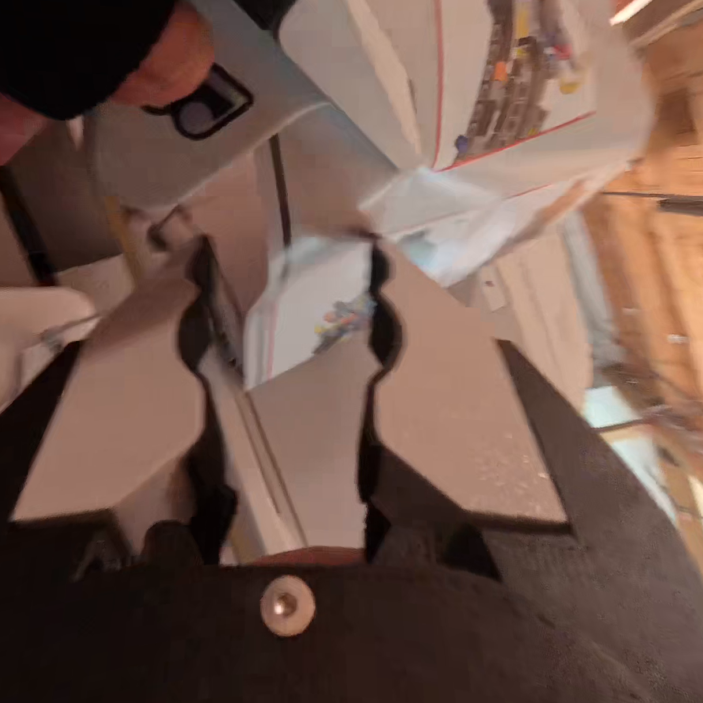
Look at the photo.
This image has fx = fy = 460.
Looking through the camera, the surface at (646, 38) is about 370.7 centimetres away.
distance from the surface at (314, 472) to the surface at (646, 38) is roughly 490.9 centimetres
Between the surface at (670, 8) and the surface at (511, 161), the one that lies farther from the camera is the surface at (670, 8).
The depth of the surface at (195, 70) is 6.7 centimetres.
